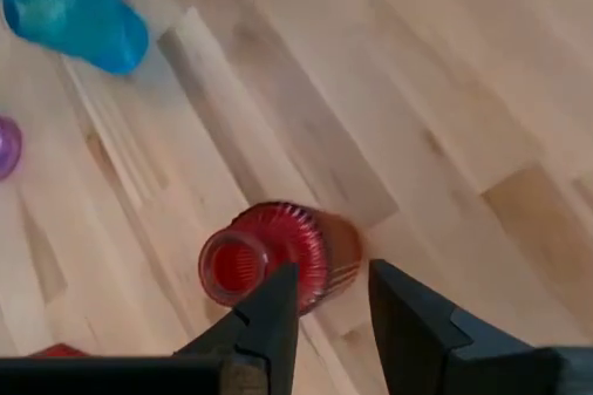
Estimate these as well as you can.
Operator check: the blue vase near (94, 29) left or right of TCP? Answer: Left
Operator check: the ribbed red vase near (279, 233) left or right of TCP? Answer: Left
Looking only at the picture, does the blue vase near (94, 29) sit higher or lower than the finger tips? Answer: Higher
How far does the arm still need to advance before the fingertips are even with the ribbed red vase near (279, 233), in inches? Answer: About 2.4 in
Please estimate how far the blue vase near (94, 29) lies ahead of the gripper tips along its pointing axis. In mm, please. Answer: About 209 mm
